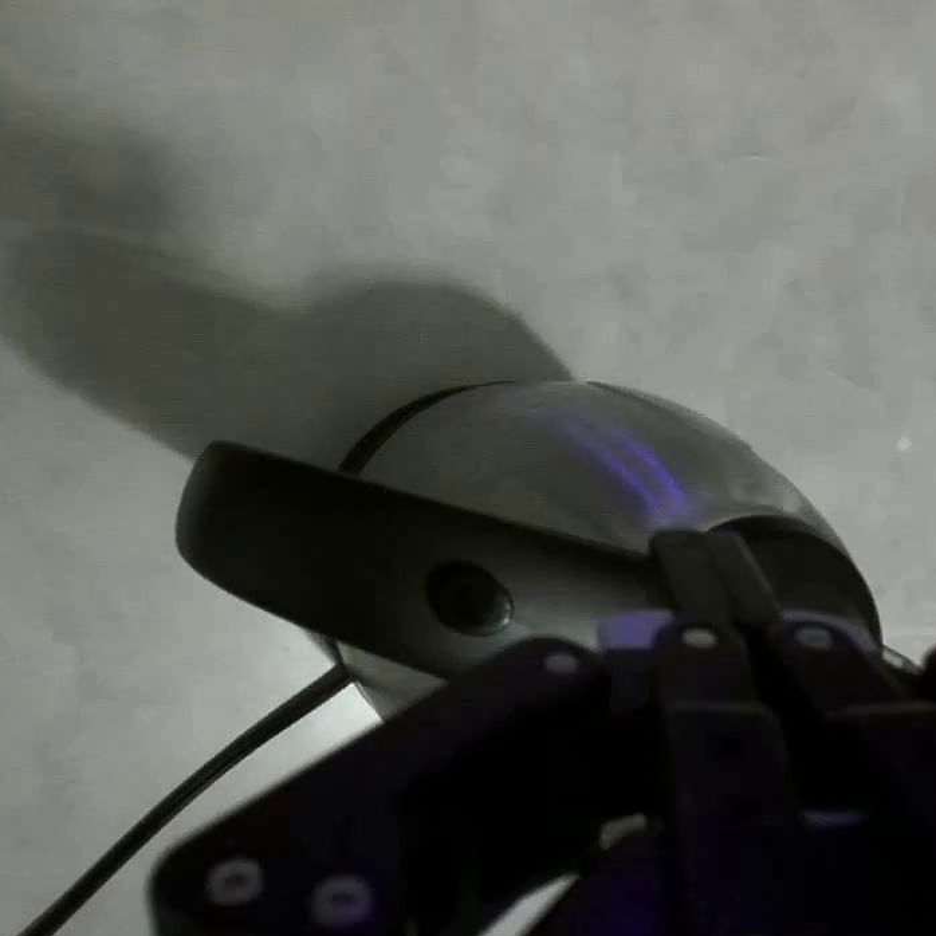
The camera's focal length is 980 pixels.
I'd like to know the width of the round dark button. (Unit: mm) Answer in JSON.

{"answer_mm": 19}

